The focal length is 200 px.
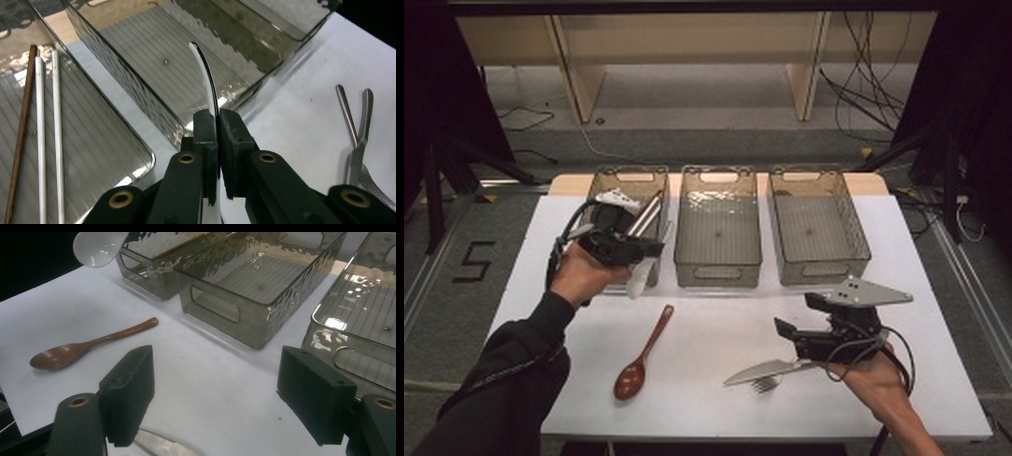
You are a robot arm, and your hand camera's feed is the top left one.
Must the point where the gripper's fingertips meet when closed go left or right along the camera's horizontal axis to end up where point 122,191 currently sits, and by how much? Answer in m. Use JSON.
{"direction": "left", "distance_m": 0.032}

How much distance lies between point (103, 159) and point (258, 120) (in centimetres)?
20.6

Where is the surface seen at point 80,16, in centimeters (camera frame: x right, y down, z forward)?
(-13.3, -10.9, 22.7)

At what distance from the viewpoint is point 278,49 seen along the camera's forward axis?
28.5cm

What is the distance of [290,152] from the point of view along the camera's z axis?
0.269 metres

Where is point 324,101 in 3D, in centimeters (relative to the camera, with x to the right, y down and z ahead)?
(20.1, -1.8, 32.0)

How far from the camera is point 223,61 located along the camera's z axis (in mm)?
322

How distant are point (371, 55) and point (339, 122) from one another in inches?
7.68

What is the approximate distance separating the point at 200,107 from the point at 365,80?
0.308 meters

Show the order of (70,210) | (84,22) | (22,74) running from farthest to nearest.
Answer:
(22,74) → (84,22) → (70,210)

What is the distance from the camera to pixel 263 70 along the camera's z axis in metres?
0.271

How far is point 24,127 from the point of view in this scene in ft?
0.748

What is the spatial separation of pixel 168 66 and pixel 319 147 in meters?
0.244

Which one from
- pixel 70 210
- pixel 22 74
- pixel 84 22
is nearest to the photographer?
pixel 70 210

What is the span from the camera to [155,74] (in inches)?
11.51

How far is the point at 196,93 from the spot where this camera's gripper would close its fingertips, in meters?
0.180

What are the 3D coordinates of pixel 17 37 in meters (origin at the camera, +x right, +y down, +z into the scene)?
(-0.234, -0.097, 0.261)

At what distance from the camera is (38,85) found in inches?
9.91

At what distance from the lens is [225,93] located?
11.67 inches

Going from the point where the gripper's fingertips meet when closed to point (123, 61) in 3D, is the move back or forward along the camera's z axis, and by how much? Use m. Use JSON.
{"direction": "forward", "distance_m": 0.092}

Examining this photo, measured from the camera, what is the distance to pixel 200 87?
295 millimetres

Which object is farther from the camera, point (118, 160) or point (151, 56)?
point (151, 56)

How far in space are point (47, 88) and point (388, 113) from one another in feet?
1.674

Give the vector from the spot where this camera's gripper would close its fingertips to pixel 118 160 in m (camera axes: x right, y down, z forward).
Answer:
(-0.099, 0.048, 0.116)

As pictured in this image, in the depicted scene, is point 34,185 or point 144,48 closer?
point 34,185

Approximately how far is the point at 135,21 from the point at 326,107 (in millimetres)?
338

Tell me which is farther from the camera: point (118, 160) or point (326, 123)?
point (326, 123)
